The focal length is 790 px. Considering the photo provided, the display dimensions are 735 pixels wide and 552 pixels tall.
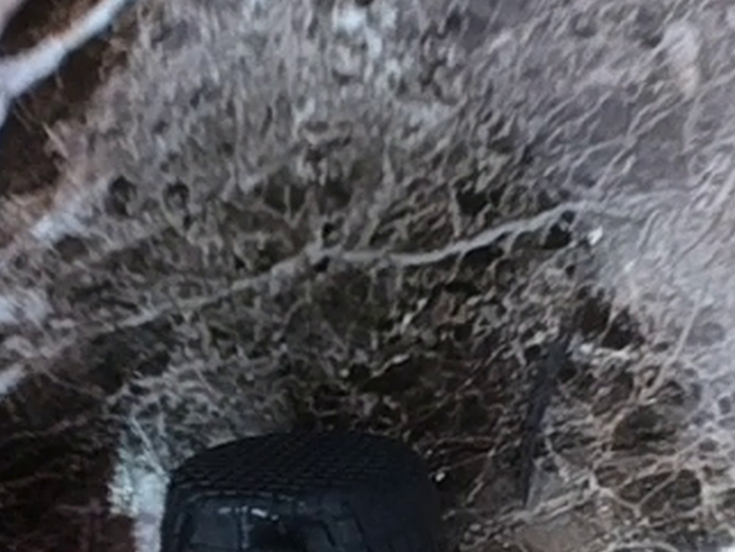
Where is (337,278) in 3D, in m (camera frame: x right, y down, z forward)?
(-0.005, 0.000, 0.130)

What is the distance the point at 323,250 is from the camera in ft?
0.427

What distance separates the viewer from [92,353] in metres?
0.136

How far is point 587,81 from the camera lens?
124 mm

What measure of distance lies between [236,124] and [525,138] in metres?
0.049

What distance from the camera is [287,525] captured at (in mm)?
95

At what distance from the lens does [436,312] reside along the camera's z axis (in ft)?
0.419

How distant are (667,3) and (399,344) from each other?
74 millimetres

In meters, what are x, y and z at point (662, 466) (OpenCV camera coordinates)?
(0.049, 0.032, 0.123)

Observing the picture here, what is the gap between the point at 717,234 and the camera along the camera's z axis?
12.1cm

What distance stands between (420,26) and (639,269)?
54mm

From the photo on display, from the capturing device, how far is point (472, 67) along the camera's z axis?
4.97 inches

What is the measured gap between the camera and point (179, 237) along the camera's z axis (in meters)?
0.133

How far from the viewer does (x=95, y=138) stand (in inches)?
5.33

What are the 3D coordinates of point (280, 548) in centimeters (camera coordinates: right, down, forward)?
(-1.1, 3.4, 9.5)

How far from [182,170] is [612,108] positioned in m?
0.074

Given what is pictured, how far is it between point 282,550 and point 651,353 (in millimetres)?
67

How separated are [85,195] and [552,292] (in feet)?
0.274
